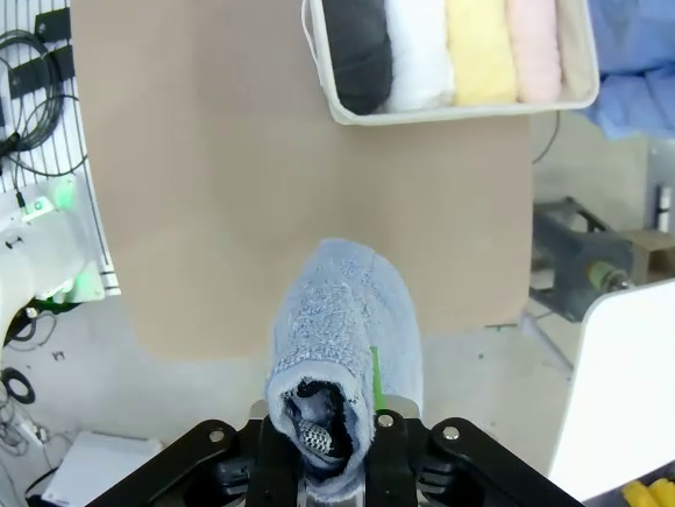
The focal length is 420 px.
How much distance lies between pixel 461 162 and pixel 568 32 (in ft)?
0.721

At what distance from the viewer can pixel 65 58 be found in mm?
564

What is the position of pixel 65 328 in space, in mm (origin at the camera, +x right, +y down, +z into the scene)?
(-1216, 331, 1602)

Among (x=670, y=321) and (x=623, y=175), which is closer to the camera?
(x=670, y=321)

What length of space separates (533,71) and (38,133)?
2.560 ft

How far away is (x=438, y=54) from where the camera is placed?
407 millimetres

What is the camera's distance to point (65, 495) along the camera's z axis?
4.383 ft

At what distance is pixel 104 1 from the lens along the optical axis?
0.429 meters

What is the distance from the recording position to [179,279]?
561mm

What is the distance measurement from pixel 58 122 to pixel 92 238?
222 mm

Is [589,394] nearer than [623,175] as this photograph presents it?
Yes

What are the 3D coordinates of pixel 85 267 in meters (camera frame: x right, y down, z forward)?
(-0.467, 0.025, 0.689)

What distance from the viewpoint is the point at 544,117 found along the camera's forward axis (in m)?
1.391

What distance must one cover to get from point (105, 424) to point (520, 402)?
2.077 m

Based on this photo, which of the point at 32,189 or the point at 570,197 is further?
the point at 570,197

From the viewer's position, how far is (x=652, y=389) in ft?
2.397

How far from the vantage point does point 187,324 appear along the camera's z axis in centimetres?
58.5

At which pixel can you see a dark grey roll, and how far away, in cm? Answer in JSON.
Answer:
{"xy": [359, 28], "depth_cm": 38.6}
